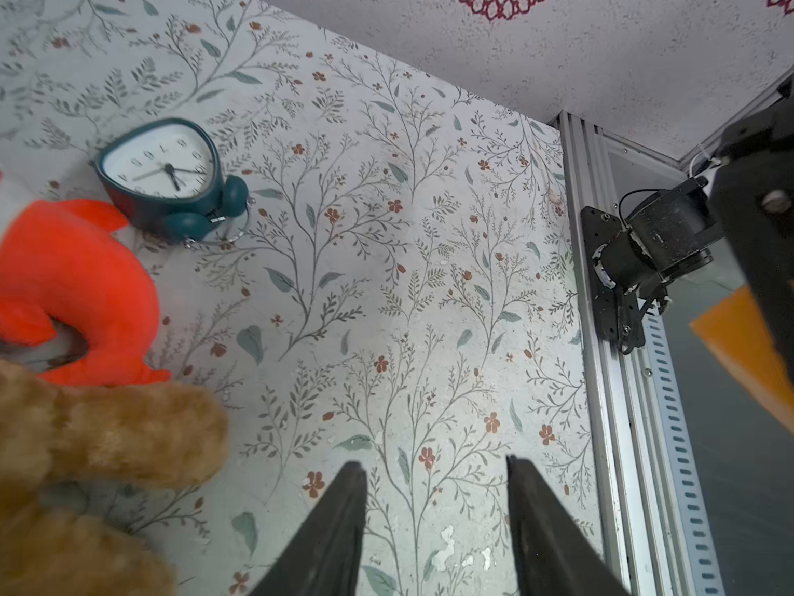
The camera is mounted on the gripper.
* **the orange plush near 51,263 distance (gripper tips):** 28.4 cm
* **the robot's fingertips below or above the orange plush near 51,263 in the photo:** below
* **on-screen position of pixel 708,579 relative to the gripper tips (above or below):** below
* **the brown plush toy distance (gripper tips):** 20.9 cm
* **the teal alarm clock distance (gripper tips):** 32.8 cm
